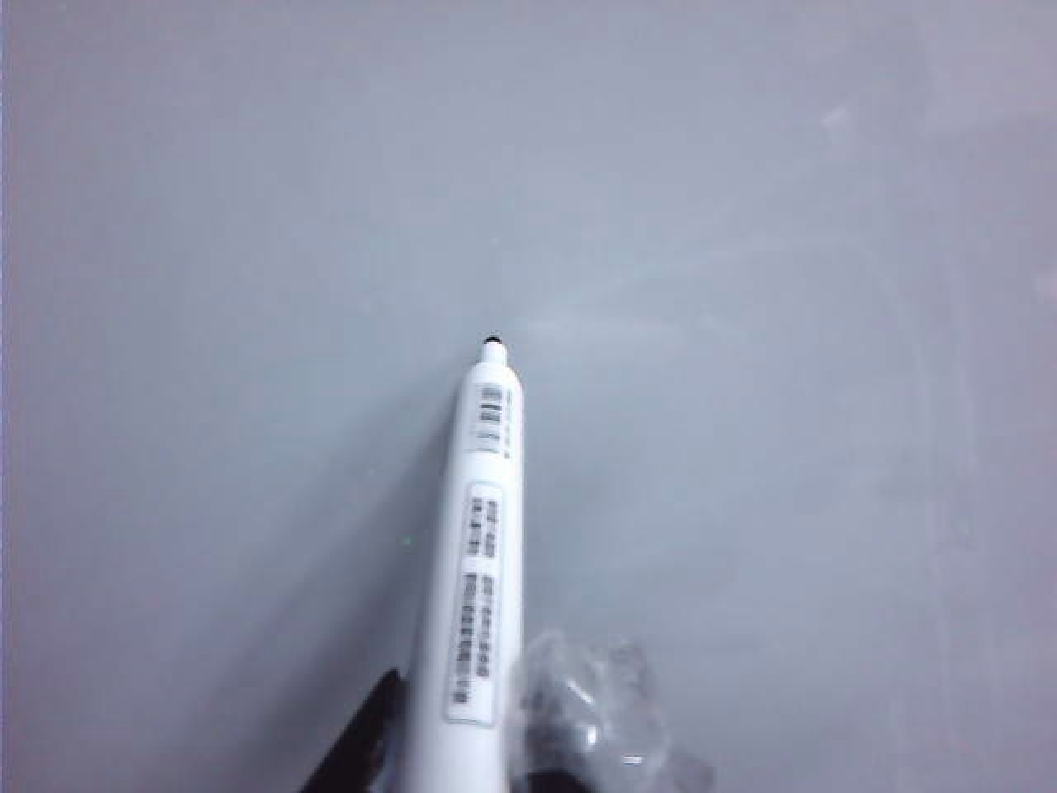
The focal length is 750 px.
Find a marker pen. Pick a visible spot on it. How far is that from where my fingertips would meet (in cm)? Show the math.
Where the fingertips would meet: at (467, 686), depth ~ 9.6 cm
Marker pen: at (469, 560), depth ~ 10.4 cm
Forward = object depth - fingertip depth = 10.4 - 9.6 = 0.8 cm
Right of the fingertips ~ -0.1 cm
Down from the fingertips ~ -1.4 cm
Total distance = sqrt(forward**2 + right**2 + down**2) = sqrt(0.8**2 + (-0.1)**2 + (-1.4)**2) = 1.6 cm
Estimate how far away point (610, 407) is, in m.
0.178
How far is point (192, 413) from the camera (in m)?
0.196
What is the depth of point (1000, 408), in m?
0.159
